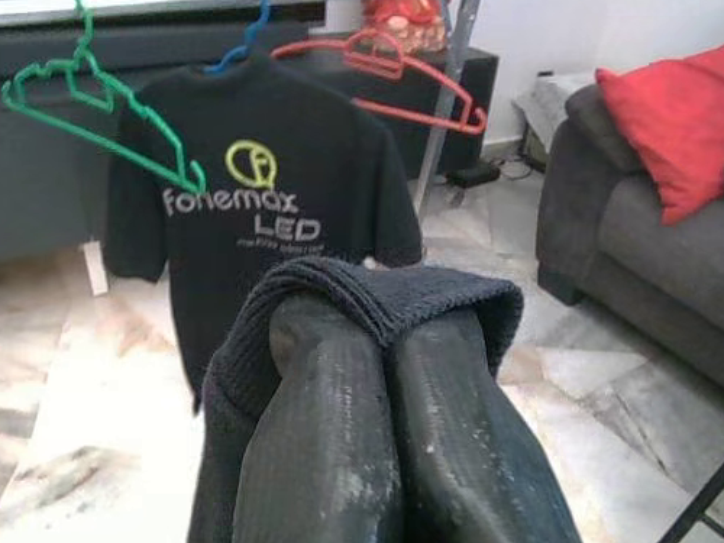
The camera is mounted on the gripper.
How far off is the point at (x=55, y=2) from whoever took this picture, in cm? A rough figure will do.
~57 cm
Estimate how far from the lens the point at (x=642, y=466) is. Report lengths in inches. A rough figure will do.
~46 in
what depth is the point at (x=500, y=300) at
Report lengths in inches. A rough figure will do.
~4 in
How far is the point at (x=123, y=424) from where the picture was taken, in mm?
~1101 mm
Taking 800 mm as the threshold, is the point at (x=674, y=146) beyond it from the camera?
yes
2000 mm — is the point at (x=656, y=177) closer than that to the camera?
yes
